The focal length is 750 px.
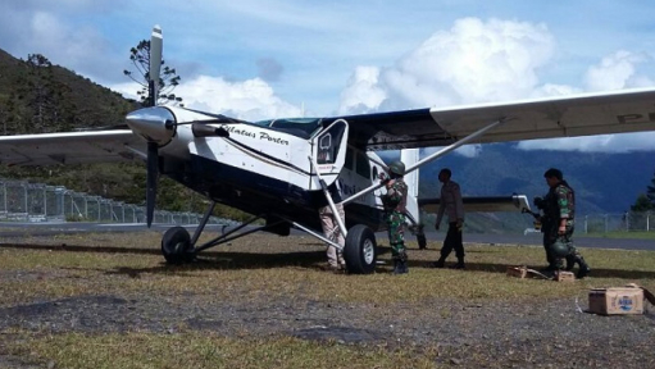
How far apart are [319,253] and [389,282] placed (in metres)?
6.46

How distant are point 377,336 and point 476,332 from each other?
34.3 inches

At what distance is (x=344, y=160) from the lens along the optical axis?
1281cm

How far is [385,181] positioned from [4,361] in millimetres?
8018

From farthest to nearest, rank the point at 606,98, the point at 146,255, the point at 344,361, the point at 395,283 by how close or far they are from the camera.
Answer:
the point at 146,255 > the point at 606,98 > the point at 395,283 > the point at 344,361

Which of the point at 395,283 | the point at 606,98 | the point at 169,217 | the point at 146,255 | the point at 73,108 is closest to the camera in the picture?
the point at 395,283

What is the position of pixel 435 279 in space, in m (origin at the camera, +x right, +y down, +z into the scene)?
(1.51, 1.34, 10.54)

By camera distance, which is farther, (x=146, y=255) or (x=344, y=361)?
(x=146, y=255)

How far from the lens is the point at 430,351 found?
5.27 meters

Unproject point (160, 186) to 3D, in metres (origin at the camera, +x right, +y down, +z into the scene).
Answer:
(-12.84, 0.15, 58.60)

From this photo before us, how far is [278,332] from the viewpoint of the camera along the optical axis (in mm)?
5972

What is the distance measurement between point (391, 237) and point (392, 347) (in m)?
6.39

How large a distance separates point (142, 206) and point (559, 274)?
44.0m

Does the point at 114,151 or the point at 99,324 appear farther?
the point at 114,151

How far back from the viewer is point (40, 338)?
5.40 metres

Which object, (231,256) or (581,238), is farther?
(581,238)

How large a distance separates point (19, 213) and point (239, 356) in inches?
1605

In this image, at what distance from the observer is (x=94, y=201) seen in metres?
47.5

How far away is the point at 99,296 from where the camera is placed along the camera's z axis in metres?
7.72

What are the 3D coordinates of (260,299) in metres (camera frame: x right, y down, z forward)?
(-0.71, 1.23, 8.10)

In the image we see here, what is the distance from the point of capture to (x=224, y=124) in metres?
10.8

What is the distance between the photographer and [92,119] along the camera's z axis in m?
77.9

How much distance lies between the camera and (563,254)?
1105 cm
